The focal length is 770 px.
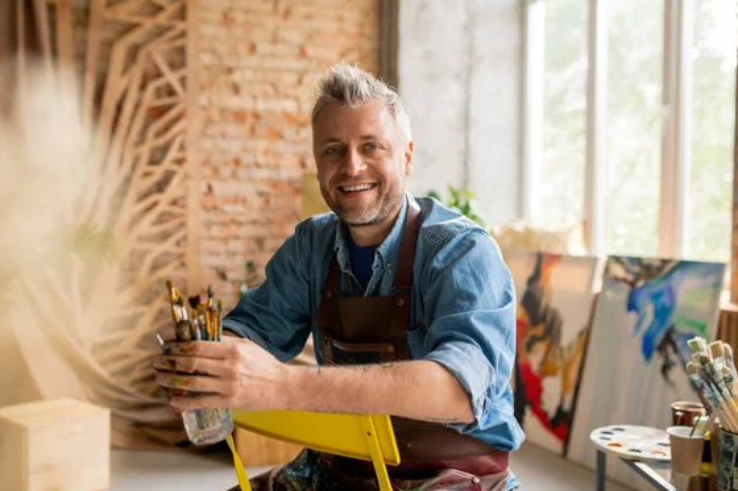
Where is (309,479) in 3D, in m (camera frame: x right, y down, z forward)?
(-0.13, 0.52, 1.72)

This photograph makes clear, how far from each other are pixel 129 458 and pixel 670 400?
2.79 m

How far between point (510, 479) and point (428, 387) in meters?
0.55

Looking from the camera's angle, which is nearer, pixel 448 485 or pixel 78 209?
pixel 448 485

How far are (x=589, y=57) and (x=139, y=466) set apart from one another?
143 inches

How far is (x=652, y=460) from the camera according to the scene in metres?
2.55

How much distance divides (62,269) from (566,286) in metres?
2.93

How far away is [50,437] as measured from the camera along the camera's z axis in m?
3.46

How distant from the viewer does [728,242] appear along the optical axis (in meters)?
4.01

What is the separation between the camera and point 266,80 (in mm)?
5248

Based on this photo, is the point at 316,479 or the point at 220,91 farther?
the point at 220,91

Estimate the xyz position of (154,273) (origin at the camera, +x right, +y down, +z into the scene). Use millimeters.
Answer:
(-1383, 179, 4982)

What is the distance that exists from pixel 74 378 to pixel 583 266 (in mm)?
2941

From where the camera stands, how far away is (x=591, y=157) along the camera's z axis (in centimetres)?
493

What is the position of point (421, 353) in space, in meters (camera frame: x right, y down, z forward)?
(0.11, 0.23, 1.67)

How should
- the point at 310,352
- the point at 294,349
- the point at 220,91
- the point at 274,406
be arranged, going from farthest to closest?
1. the point at 220,91
2. the point at 310,352
3. the point at 294,349
4. the point at 274,406

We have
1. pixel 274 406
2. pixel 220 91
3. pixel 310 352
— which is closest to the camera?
pixel 274 406

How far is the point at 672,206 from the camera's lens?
4277mm

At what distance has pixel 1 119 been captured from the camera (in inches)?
175

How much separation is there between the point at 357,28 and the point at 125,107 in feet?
5.78

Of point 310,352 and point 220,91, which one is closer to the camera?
point 310,352

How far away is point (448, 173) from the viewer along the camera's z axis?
5.50 metres

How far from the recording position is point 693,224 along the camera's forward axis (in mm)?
4200
